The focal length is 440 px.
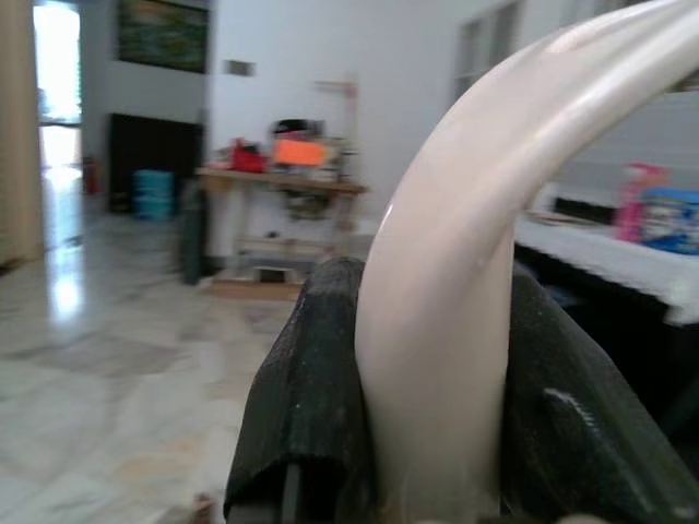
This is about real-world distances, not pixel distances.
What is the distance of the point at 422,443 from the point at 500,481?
14 mm

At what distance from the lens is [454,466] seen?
61 millimetres

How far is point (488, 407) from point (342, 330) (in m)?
0.023

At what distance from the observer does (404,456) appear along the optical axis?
0.061 m

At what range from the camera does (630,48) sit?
6.8 centimetres

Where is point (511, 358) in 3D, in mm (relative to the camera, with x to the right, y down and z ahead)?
(22, 15, 61)

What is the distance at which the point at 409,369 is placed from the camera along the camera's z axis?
5.7 cm

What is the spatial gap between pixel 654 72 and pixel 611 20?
12 mm

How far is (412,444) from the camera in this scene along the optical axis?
61 millimetres

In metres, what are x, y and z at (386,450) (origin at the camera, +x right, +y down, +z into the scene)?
(0.005, 0.028, 0.062)

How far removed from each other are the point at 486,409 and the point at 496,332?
11 mm

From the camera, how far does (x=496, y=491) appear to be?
0.064 m

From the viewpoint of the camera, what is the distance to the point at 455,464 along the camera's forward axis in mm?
61

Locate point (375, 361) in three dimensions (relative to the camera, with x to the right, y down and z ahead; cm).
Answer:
(0.3, 1.4, 5.9)

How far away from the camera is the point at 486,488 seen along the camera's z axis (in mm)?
63

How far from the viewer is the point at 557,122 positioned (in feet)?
0.228
